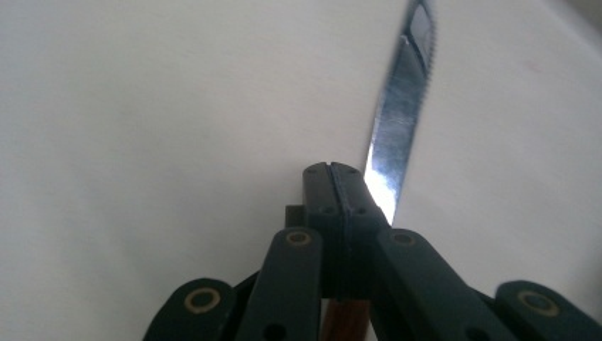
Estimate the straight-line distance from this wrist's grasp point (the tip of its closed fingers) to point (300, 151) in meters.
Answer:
0.017

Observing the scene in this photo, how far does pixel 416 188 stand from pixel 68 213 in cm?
13.2

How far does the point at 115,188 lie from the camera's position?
0.389 ft

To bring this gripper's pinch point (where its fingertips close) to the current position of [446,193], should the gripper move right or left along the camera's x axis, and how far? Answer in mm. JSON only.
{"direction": "right", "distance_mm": 44}

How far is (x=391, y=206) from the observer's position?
0.307ft

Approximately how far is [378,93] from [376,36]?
0.95 inches

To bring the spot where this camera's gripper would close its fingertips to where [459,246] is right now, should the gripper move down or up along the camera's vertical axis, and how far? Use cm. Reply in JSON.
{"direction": "down", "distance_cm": 2.0}

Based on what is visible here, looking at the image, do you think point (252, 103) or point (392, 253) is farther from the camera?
point (252, 103)

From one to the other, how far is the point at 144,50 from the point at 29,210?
0.255 ft

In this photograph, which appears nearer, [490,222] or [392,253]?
[392,253]

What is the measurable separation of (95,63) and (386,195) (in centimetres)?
12.8

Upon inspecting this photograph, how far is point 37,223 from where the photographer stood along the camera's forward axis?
0.388 ft

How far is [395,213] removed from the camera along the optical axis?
0.313 ft

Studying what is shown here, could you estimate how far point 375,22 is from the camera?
0.407ft

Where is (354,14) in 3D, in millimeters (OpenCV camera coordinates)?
(22, -63, 125)

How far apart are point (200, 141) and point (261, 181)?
0.029m

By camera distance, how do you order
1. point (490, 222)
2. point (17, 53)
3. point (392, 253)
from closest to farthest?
point (392, 253), point (490, 222), point (17, 53)

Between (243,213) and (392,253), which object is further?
(243,213)

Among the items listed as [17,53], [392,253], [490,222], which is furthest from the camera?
[17,53]

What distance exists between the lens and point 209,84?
123 millimetres

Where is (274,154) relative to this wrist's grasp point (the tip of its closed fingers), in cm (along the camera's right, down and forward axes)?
(-1.9, -1.3, 0.5)

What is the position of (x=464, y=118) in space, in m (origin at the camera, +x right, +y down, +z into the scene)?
(0.062, -0.019, 0.116)

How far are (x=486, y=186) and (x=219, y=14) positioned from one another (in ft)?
0.410

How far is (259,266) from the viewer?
11.2cm

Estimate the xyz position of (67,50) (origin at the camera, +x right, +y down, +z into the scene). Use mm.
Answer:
(-99, -51, 130)

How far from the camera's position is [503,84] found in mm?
117

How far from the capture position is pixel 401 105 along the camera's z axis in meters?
0.118
